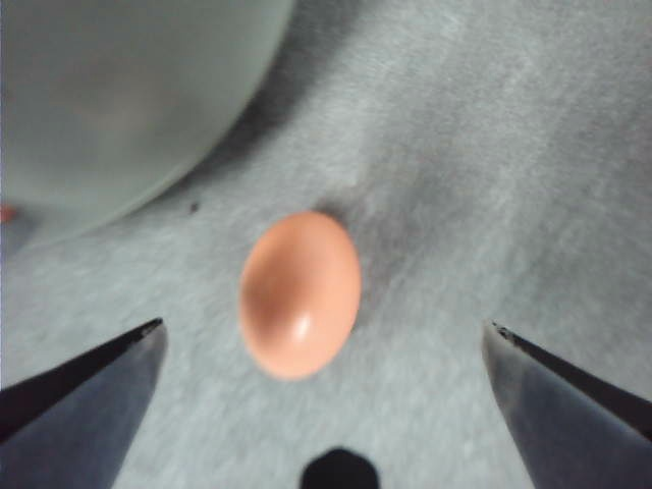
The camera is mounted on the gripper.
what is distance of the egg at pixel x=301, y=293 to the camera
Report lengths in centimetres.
Around 15.5 cm.
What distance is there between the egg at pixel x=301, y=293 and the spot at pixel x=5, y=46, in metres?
It's about 0.101 m.
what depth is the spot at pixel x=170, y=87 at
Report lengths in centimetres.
It's about 13.1 cm away.
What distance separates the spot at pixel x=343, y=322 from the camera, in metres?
Around 0.161 m.
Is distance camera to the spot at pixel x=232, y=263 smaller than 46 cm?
Yes.
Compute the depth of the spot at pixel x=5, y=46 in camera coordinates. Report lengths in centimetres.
The camera is 8.9 cm from the spot at pixel x=5, y=46.
